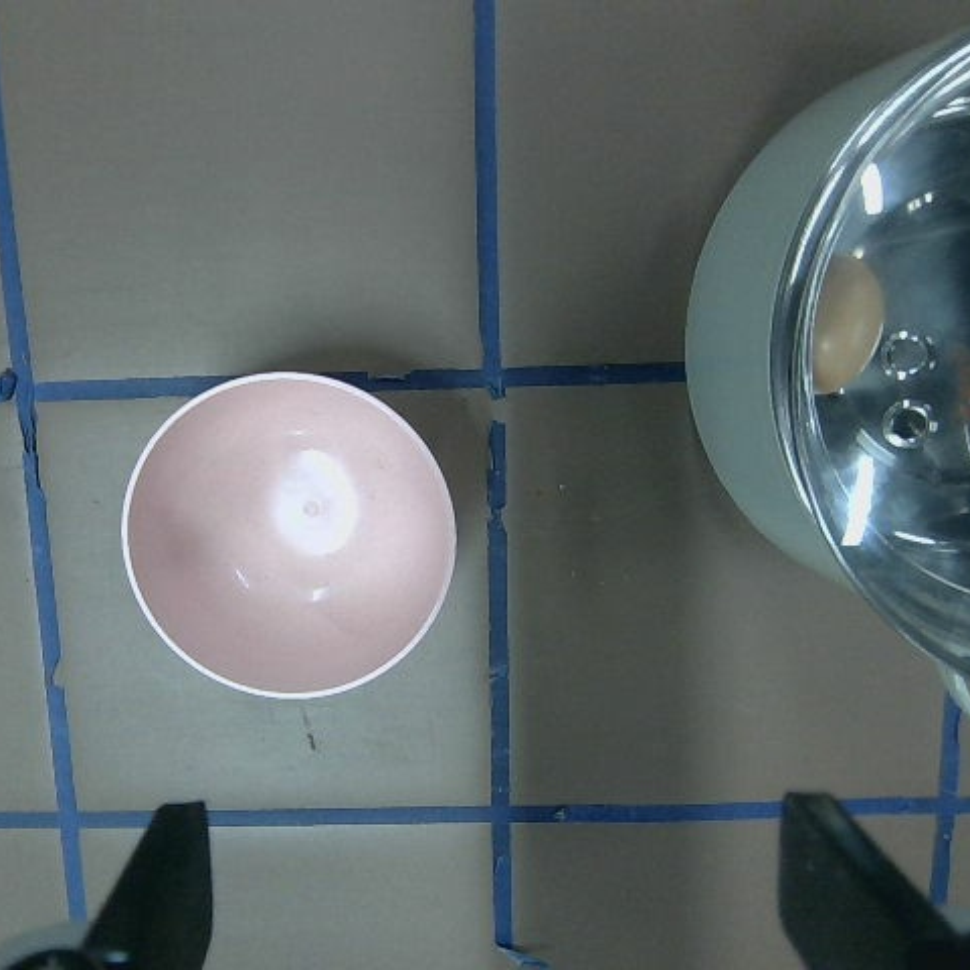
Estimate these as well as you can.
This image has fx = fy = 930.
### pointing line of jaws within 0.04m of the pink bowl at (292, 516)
No.

